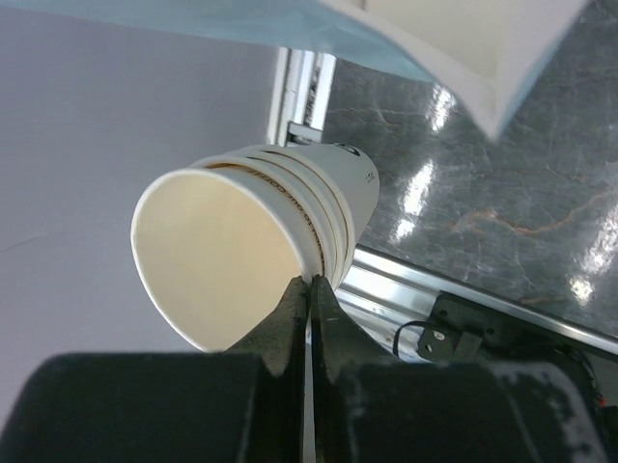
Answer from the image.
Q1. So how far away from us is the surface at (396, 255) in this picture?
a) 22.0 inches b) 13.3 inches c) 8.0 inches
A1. b)

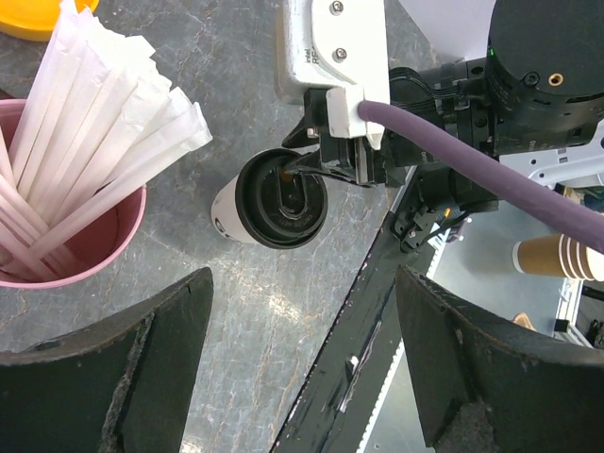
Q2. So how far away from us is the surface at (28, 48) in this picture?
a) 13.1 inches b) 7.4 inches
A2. a)

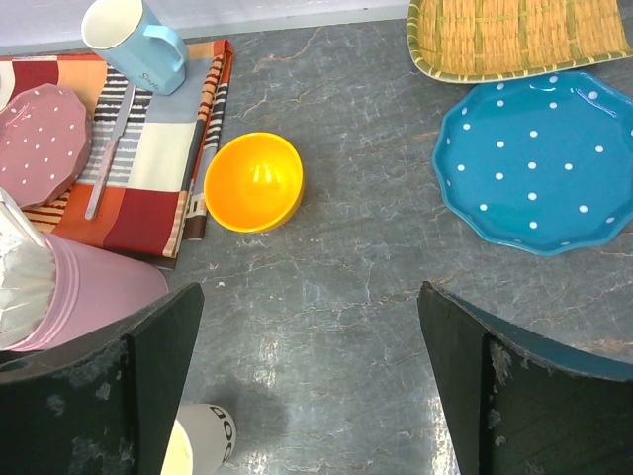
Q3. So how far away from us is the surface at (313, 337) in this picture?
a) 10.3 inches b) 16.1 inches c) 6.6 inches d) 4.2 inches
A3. b)

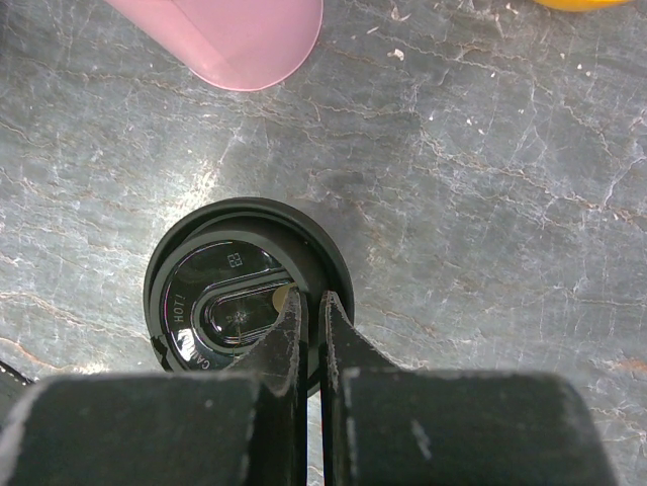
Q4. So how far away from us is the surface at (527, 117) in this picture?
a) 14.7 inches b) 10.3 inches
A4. b)

